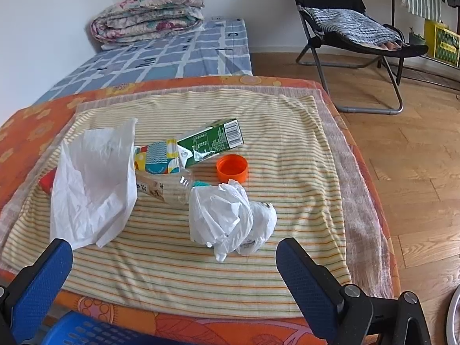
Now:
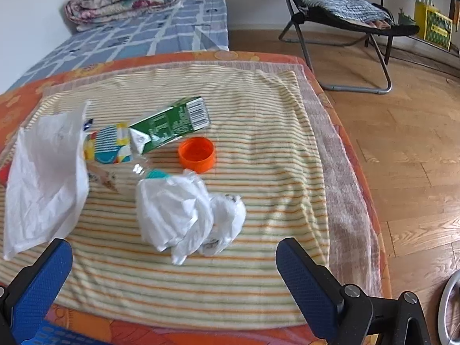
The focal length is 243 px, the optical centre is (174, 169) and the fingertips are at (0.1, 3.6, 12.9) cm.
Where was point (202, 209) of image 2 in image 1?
[245, 211]
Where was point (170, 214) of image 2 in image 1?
[219, 216]
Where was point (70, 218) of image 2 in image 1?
[118, 223]
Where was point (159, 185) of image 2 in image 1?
[209, 191]
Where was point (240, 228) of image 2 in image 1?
[272, 231]
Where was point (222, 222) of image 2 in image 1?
[258, 225]
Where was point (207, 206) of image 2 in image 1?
[249, 209]
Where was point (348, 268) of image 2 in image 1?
[362, 267]
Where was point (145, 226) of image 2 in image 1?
[196, 226]
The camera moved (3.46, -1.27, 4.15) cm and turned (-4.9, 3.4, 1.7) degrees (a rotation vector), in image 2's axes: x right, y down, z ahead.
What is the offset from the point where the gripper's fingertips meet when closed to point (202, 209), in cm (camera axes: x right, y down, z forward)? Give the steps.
In image 1: (245, 211)
Lens distortion: too large to triangulate
Depth ≈ 19.7 cm
Right of the camera = (x - centre x) · depth / focal length = (202 - 174) · 19.7 / 243 = 2.3 cm
Down from the camera = (y - centre y) · depth / focal length = (209 - 169) · 19.7 / 243 = 3.2 cm
Offset = (right, down, depth) - fingertips = (2.3, 3.2, 19.7) - (0.1, 3.6, 12.9) = (2.2, -0.4, 6.8) cm
Would the fingertips close on that exact spot? no
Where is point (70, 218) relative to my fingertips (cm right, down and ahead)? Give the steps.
In image 1: (118, 223)
Lens distortion: too large to triangulate
Depth ≈ 26.7 cm
Right of the camera ≈ -12.4 cm
Down from the camera ≈ 5.9 cm
Offset = (right, down, depth) - fingertips = (-12.4, 5.9, 26.7) - (0.1, 3.6, 12.9) = (-12.5, 2.3, 13.8) cm
Would the fingertips close on that exact spot? no
